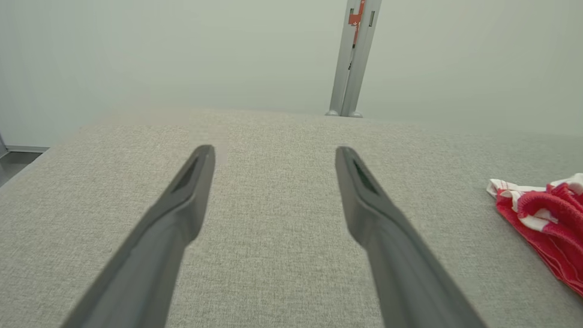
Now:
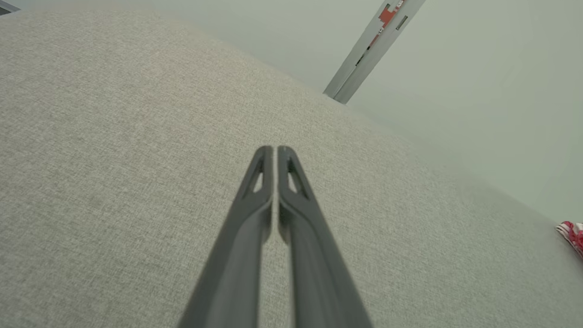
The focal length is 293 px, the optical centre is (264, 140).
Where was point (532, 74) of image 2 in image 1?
[522, 6]
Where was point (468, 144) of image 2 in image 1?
[494, 98]
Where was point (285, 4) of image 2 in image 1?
[260, 49]
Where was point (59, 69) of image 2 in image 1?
[81, 195]
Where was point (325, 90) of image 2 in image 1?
[330, 106]
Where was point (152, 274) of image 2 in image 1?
out of view
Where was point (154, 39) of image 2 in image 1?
[153, 134]
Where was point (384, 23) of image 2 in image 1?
[357, 25]
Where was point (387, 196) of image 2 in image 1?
[411, 192]
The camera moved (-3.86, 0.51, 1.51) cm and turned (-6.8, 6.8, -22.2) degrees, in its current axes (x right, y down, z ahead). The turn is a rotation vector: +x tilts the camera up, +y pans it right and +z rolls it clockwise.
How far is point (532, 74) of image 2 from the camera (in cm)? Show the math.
Same point in image 1: (522, 6)
Lens distortion: too large to triangulate
Depth ~ 68.3 cm
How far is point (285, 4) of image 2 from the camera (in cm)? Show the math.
Same point in image 1: (260, 49)
Lens distortion: small
Corrected for the turn = (260, 49) rotated by (6.8, -6.8, 22.2) degrees = (268, 9)
Disparity in x = 268 - 285 = -17 px
Pixels from centre = 268 - 264 = 4 px
Depth = (focal length * move right - pixels from centre * move ahead) / disparity = (293 * (-3.86) - 4 * 1.51) / (-17) = (-1130.98 - 6.04) / (-17) = -1137.02 / (-17) = 66.9 cm
